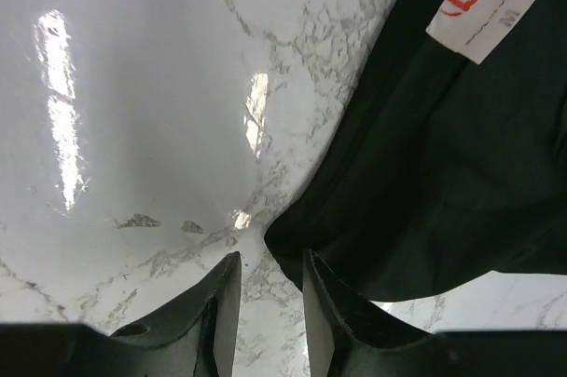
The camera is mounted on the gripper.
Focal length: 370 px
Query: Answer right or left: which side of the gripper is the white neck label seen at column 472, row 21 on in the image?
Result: Right
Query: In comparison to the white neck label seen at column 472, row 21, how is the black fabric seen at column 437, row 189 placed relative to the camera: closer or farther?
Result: Farther
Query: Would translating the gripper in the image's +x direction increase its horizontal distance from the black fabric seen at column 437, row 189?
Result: No
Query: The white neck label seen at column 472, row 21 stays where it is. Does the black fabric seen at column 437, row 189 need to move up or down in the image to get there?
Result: Up
